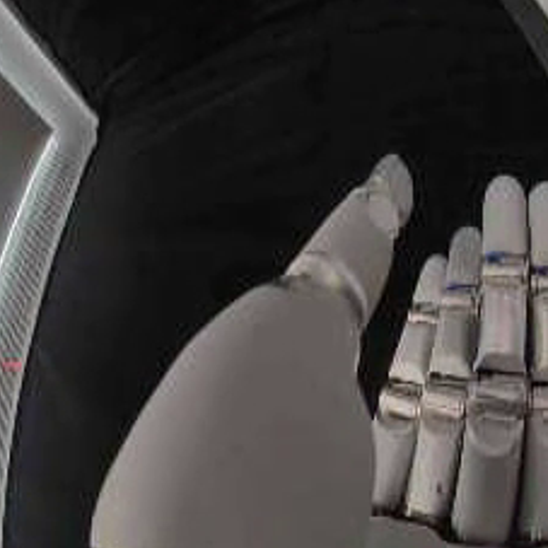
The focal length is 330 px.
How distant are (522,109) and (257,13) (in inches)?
46.47

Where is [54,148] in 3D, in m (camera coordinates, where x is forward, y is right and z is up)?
(1.401, -1.072, 0.501)

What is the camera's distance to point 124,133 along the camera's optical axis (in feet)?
4.976

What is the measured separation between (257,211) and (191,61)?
3.247 feet

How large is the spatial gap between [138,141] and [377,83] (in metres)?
1.046

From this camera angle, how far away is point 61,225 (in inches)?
54.88

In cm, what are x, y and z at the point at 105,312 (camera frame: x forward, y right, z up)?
(104.6, -57.4, -9.0)

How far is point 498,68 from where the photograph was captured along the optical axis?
70.0cm

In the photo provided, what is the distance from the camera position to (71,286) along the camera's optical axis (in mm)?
1227

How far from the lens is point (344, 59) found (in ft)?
3.228

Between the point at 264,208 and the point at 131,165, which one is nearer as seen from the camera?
the point at 264,208

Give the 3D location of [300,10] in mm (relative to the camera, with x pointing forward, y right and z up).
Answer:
(1248, 77, 895)

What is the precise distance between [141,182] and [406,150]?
0.983m

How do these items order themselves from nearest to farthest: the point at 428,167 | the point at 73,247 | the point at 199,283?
the point at 428,167
the point at 199,283
the point at 73,247

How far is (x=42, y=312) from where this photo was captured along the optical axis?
1.290 meters

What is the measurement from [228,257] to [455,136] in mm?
619

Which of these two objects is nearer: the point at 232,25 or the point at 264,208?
the point at 264,208

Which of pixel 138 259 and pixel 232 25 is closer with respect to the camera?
pixel 138 259

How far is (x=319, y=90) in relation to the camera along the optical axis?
971mm

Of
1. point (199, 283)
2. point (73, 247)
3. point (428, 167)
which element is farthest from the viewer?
point (73, 247)

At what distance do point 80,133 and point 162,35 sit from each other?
1.884 feet

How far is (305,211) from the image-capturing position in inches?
31.82

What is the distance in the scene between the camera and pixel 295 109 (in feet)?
3.232
